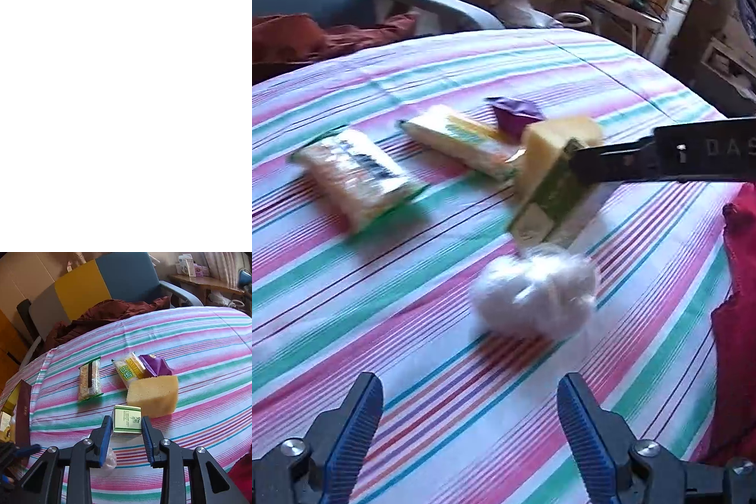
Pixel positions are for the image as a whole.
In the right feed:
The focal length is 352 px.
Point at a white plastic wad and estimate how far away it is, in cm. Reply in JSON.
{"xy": [534, 295], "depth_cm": 16.7}
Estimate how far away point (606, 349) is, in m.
0.190
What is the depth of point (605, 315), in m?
0.203
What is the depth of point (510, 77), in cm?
36.3
